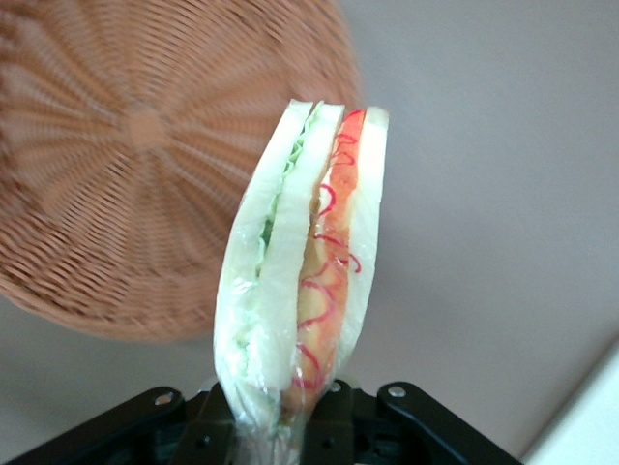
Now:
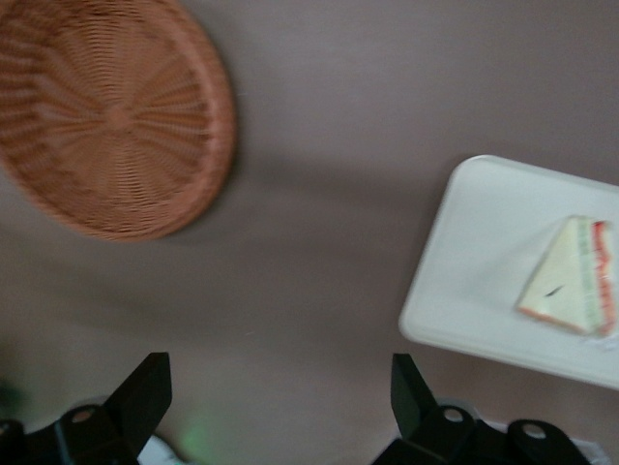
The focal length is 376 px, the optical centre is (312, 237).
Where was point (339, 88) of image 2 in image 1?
[500, 188]
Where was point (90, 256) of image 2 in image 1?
[13, 322]
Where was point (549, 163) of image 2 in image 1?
out of view
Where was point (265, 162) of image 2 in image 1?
hidden
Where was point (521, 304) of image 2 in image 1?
out of view
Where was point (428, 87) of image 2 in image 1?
out of view
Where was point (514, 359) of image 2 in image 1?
out of view
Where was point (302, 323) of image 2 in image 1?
out of view
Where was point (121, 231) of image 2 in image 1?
[86, 313]
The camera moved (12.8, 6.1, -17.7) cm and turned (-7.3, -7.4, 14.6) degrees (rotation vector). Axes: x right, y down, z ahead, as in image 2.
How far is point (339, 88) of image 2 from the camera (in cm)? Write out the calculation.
Match in image 1: (500, 188)
Lens distortion: small
Corrected for the turn = (500, 188) rotated by (7.3, 7.4, -14.6) degrees = (545, 75)
Disparity in x = 545 - 339 = 206 px
Pixels from centre = 545 - 312 = 233 px
Depth = (focal length * move right - pixels from centre * move ahead) / disparity = (376 * 12.8 - 233 * (-17.7)) / 206 = (4812.8 - (-4124.1)) / 206 = 8936.9 / 206 = 43.4 cm
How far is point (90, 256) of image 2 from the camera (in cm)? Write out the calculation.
Match in image 1: (13, 322)
Lens distortion: small
Corrected for the turn = (13, 322) rotated by (7.3, 7.4, -14.6) degrees = (113, 327)
Disparity in y = 327 - 256 = 71 px
Pixels from centre = 327 - 237 = 90 px
Depth = (focal length * move down - pixels from centre * move ahead) / disparity = (376 * 6.1 - 90 * (-17.7)) / 71 = (2293.6 - (-1593)) / 71 = 3886.6 / 71 = 54.7 cm
